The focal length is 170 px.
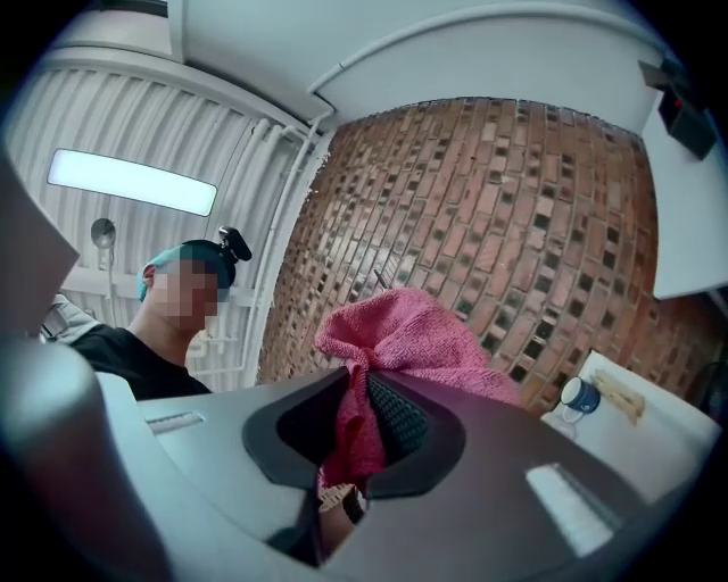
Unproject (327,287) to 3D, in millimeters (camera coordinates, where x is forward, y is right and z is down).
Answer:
(902, -187, 12)

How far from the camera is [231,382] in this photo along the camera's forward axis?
177.3cm

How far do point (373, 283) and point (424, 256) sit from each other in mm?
239

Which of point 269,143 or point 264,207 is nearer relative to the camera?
point 269,143

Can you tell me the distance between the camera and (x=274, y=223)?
1.14m

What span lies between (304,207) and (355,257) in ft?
2.30

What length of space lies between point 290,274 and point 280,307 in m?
0.27

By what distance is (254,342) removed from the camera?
1.43 metres

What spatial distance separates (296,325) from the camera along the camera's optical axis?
1058 mm

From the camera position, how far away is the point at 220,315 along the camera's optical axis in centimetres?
120.5

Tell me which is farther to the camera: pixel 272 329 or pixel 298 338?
pixel 272 329

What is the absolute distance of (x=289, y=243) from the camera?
1.24 meters

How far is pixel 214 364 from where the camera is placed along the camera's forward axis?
1333 mm

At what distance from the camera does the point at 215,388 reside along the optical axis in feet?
5.31

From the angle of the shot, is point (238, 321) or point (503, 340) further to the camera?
point (238, 321)

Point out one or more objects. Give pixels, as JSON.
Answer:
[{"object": "cloth", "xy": [398, 341]}]

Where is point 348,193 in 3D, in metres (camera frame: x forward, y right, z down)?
(0.878, -0.075, -0.500)

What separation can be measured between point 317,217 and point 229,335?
136.0 cm
